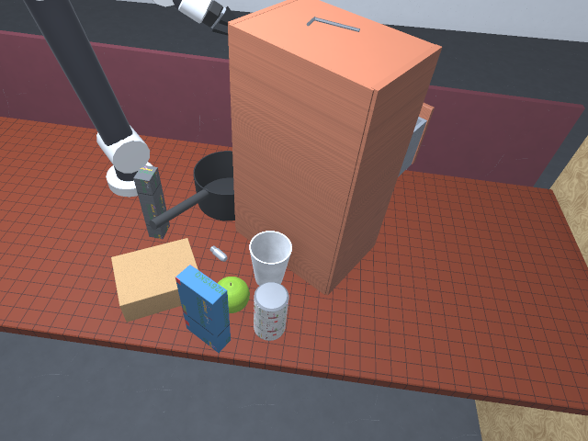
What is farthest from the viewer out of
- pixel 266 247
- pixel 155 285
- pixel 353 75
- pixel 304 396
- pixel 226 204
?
pixel 304 396

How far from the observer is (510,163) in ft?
4.442

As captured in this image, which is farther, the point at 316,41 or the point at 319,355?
the point at 319,355

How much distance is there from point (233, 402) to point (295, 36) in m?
1.279

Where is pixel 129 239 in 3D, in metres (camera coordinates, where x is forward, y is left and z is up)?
(1.013, 0.397, -0.045)

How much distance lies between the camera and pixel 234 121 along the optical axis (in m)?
0.816

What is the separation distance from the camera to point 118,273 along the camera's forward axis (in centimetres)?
86.9

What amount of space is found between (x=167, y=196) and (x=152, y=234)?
147mm

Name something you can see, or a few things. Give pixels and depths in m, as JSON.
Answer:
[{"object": "can", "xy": [270, 310], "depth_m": 0.775}, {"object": "box", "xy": [151, 198], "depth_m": 0.921}, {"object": "hex key", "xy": [333, 23], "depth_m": 0.709}]

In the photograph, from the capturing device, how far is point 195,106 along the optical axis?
1.333 meters

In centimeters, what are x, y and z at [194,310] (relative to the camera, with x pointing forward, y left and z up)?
(77.5, 18.4, -16.7)

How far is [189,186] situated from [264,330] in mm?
504

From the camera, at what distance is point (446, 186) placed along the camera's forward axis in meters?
1.238

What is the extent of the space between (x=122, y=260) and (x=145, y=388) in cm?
83.0

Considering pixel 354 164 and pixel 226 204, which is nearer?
pixel 354 164

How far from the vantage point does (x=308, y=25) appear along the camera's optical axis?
702mm

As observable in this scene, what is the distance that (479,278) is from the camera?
3.322ft

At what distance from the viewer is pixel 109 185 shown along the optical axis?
1.097 metres
